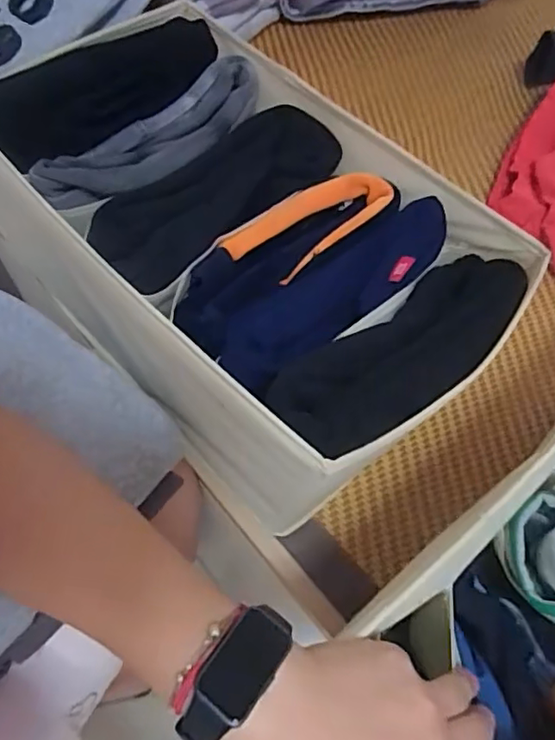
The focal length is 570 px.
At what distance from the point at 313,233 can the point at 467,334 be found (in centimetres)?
13.9

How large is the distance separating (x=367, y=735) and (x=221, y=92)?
45.4cm

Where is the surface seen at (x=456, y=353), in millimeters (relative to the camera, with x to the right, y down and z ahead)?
(113, -13, 383)

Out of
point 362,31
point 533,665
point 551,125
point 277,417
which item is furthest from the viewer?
point 362,31

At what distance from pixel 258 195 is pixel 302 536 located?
288mm

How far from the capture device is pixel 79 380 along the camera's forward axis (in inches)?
15.71

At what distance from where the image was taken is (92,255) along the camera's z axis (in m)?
0.373

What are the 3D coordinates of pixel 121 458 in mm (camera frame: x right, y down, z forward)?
(-109, 59, 393)

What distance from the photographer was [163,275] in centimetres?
41.8

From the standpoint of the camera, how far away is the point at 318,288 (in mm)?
421

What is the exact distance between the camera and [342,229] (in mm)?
447

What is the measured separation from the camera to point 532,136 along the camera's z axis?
0.710 metres

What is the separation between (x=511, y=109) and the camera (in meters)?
0.814

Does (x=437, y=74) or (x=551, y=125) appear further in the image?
(x=437, y=74)

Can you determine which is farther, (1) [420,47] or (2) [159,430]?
(1) [420,47]

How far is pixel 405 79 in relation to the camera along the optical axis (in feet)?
2.771

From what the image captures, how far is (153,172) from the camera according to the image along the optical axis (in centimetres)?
45.5

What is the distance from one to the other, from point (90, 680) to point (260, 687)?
28.0 cm

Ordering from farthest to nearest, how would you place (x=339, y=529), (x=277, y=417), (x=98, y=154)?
(x=339, y=529) → (x=98, y=154) → (x=277, y=417)

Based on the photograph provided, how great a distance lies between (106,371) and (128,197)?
142 millimetres

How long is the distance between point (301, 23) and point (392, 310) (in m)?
0.641

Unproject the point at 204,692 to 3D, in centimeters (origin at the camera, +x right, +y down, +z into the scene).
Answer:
(-3.1, 12.9, 24.1)
